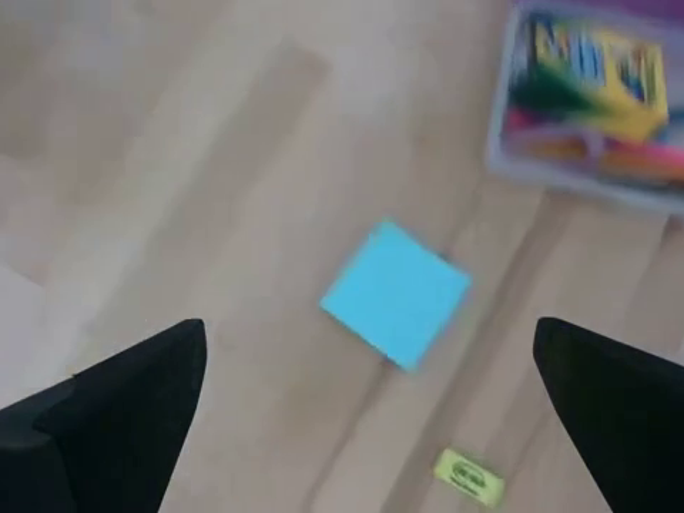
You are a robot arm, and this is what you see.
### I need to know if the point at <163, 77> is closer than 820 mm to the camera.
yep

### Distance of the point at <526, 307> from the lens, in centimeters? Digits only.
33.9

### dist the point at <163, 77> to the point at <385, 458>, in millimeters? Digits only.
319

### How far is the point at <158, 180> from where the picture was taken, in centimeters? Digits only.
33.0

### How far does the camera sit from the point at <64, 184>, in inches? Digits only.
12.8

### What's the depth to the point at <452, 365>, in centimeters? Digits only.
32.9

